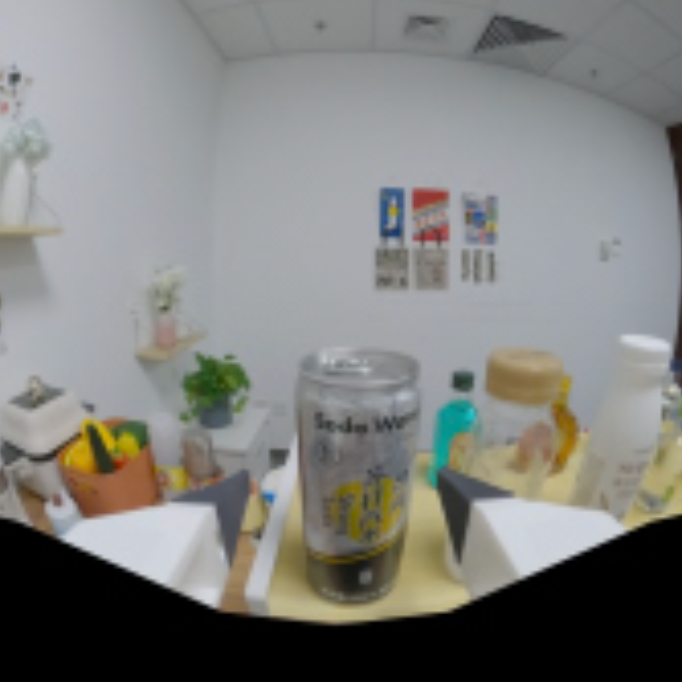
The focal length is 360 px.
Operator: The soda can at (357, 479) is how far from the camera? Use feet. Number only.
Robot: 0.4
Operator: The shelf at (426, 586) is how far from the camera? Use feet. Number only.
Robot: 0.6
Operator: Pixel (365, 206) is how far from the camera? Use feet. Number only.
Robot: 6.0
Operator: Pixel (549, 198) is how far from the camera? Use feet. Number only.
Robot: 5.8
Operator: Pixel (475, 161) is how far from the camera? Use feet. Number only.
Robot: 5.7
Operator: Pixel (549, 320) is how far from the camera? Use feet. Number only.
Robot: 6.4
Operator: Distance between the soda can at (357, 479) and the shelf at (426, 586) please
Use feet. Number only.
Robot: 0.4
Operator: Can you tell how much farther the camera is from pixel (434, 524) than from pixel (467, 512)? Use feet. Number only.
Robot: 0.5
